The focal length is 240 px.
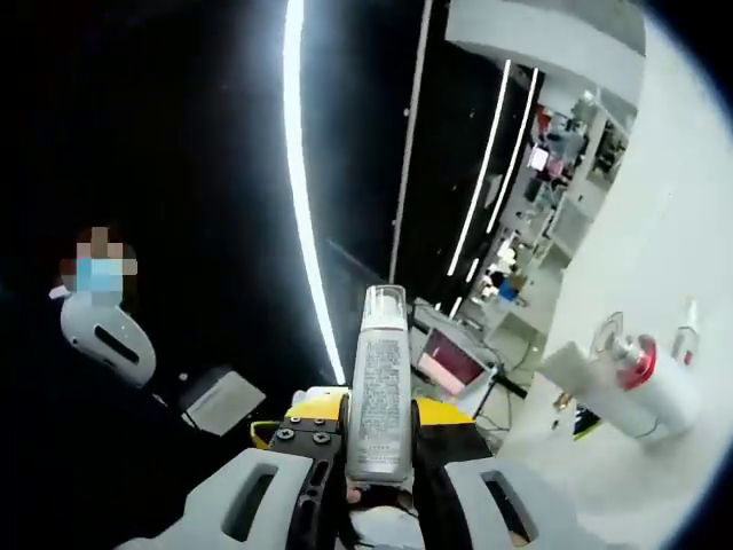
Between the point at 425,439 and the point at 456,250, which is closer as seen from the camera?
the point at 425,439

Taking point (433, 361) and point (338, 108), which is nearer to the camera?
point (433, 361)

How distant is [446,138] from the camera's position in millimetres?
3237

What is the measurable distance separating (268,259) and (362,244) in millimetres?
1446

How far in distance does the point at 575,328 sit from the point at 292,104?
1.717 m

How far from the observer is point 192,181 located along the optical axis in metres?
1.335

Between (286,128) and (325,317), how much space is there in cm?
221.6

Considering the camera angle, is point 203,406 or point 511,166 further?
point 511,166

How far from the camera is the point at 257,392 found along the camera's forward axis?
2.563 meters

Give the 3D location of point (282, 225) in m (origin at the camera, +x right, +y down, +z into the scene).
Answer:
(-0.989, -0.604, 2.217)

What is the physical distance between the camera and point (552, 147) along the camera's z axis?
111.07 inches

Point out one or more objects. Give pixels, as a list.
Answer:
- clear bottle [379,384]

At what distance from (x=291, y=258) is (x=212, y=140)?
5.005 feet

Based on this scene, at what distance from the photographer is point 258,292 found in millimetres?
2395

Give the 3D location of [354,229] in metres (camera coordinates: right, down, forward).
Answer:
(-0.358, -0.739, 3.123)

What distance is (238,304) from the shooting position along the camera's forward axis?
7.406 ft

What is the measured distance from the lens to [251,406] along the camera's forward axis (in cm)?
259.1

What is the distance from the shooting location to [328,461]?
0.056 meters
